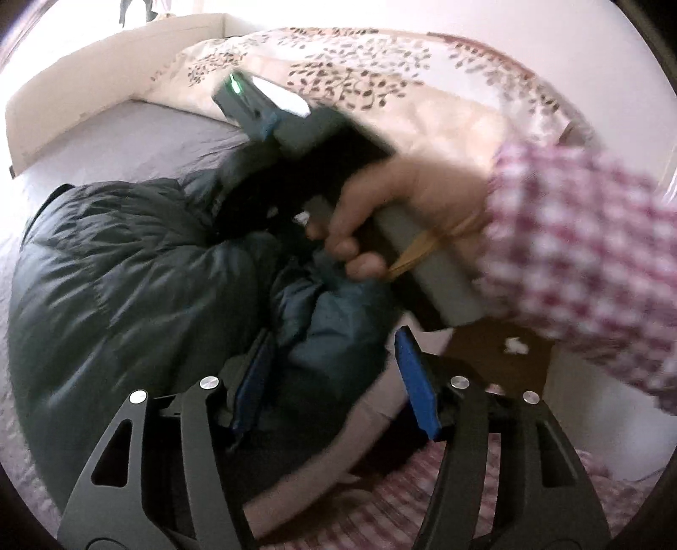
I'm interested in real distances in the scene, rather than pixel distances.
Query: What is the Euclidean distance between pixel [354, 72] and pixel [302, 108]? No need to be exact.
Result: ~564 mm
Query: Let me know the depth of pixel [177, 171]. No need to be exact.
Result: ~385 mm
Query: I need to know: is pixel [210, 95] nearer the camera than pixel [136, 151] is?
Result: No
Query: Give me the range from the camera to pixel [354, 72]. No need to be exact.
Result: ~480 mm
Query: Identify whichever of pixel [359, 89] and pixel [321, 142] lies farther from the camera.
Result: Pixel [359, 89]
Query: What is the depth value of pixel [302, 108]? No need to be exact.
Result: ~99 mm
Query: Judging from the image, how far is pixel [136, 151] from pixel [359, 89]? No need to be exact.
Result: ~585 mm
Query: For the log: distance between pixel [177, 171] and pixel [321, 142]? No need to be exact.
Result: ~428 mm
